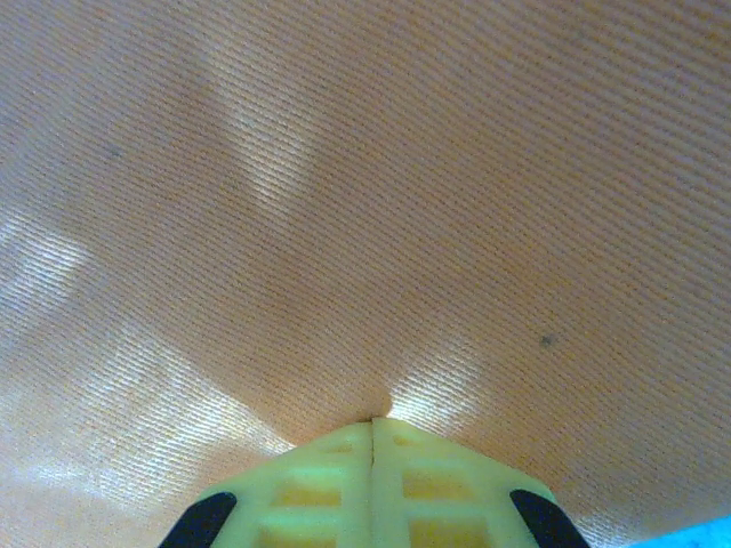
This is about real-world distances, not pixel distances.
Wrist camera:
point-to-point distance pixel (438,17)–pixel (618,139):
37 millimeters.
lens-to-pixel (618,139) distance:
75 millimeters.
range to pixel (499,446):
88 millimeters.
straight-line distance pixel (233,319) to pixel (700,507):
97 millimeters.
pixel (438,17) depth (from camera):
77 millimeters.
